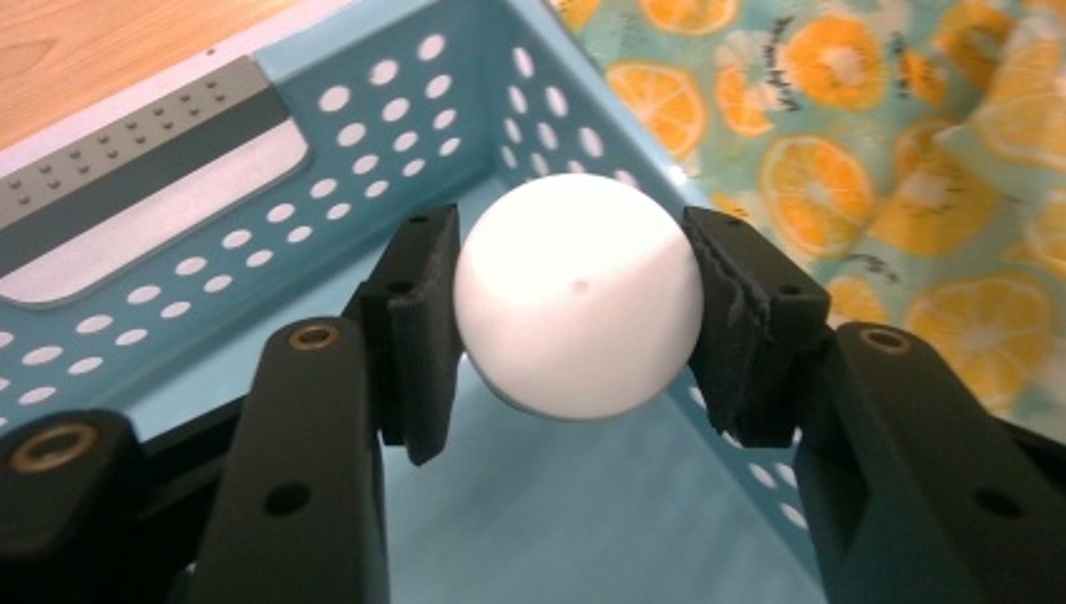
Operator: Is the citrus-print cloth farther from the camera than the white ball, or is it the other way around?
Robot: the citrus-print cloth
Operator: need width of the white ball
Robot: 0.038 m
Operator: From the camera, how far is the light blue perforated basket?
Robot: 0.172 m
